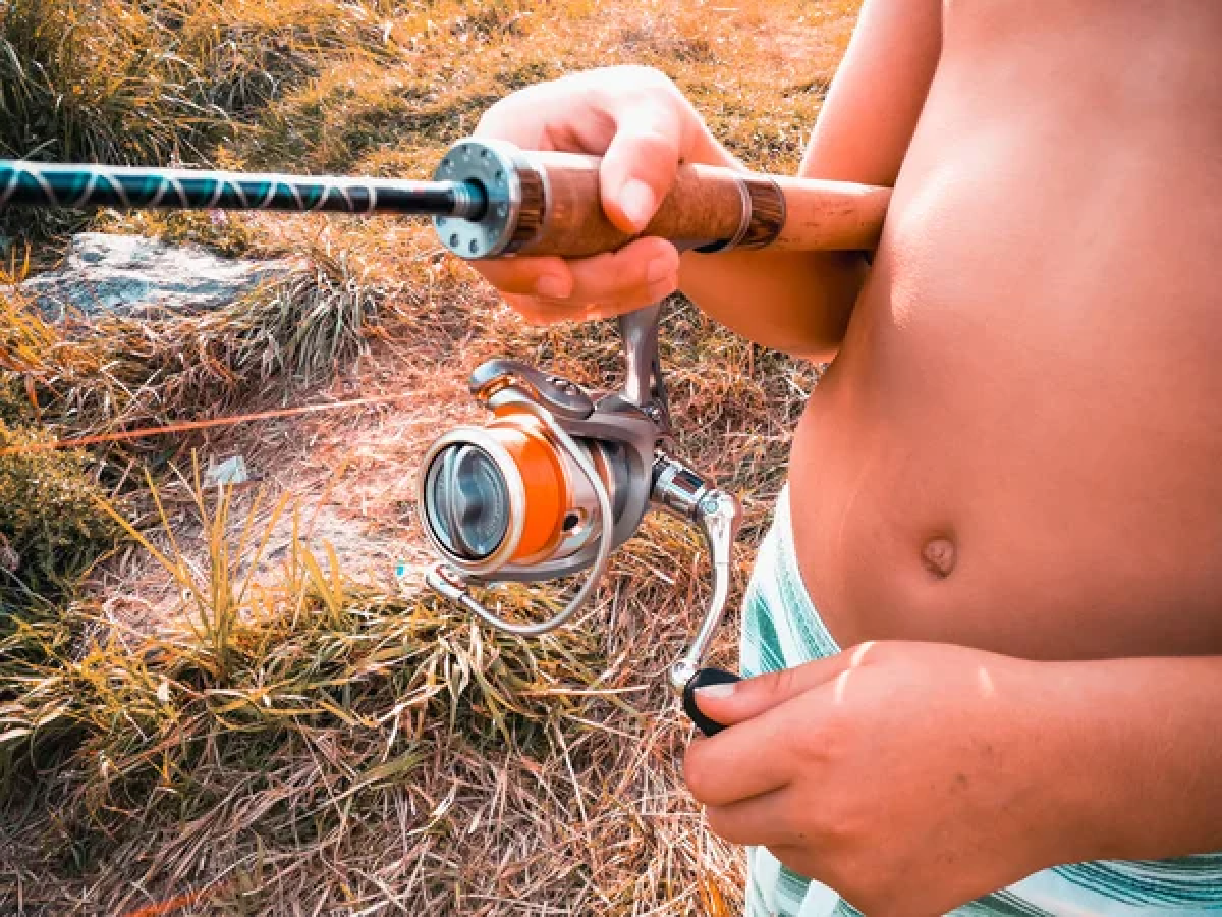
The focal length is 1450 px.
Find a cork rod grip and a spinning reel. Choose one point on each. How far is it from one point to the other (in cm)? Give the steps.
Cork rod grip: at (705, 210), depth ≈ 46.0 cm
Spinning reel: at (571, 490), depth ≈ 48.4 cm
Offset across the image ≈ 9.9 cm
Depth offset = 48.4 - 46.0 = 2.4 cm
Distance = √(offset across the image² + depth offset²) = √(9.9² + 2.4²) = 10.2 cm
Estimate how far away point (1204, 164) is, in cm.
44.8
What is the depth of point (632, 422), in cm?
50.6
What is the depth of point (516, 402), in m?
0.496
